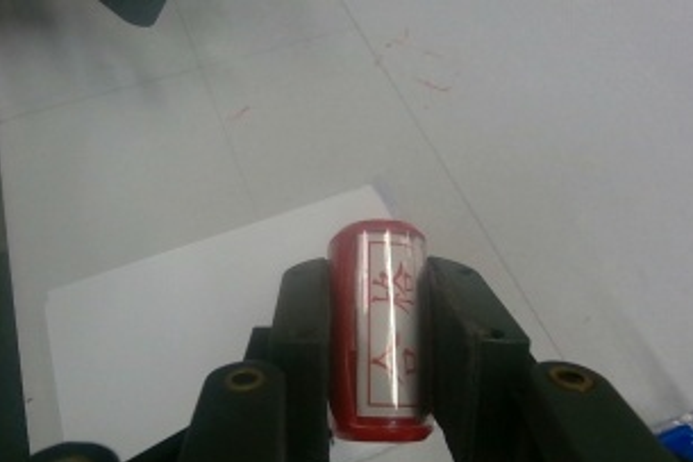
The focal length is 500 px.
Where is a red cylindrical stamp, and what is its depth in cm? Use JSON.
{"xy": [376, 253], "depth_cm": 9.4}
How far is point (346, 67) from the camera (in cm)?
26.6
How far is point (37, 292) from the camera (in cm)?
20.4
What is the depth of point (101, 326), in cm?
19.6
